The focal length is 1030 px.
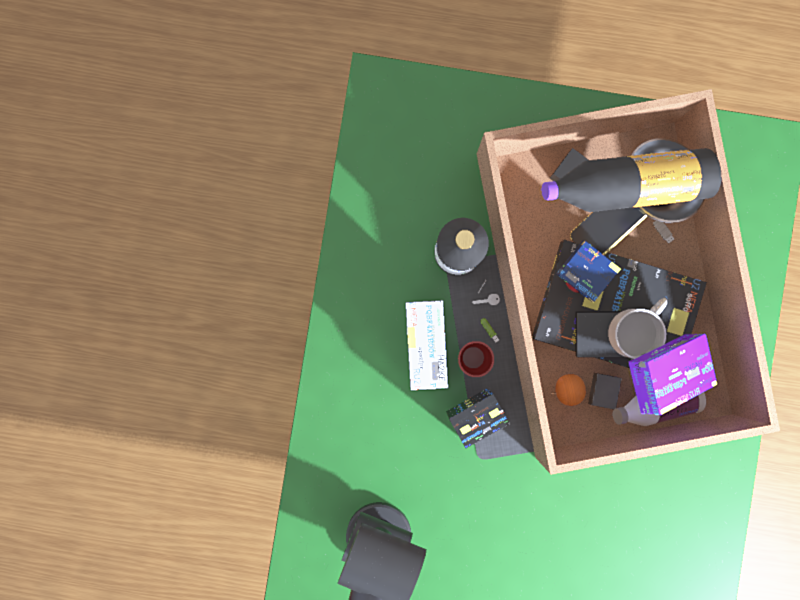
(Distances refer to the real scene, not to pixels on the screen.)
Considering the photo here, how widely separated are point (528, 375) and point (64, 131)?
1526 mm

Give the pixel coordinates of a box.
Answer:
[588, 271]

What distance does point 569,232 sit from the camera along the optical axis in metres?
2.000

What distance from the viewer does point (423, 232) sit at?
2007mm

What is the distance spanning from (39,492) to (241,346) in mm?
647

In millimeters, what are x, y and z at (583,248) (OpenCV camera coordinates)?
(333, -93, 1875)

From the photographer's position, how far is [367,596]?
148.2 centimetres

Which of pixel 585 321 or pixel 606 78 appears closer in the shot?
pixel 585 321

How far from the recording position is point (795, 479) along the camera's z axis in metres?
2.658

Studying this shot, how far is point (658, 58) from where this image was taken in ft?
8.827

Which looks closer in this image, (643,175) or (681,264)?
(643,175)

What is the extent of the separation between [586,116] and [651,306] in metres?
0.393

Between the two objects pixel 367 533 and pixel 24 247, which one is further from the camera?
pixel 24 247

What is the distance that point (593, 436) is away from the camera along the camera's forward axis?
1.990 metres

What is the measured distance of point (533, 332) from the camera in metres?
1.989

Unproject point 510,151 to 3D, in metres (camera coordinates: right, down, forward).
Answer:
(0.211, -0.284, 1.975)

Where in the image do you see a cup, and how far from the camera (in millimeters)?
[476,359], 1993 millimeters

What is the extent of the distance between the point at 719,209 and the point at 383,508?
826 mm

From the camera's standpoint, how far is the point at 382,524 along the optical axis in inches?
73.39
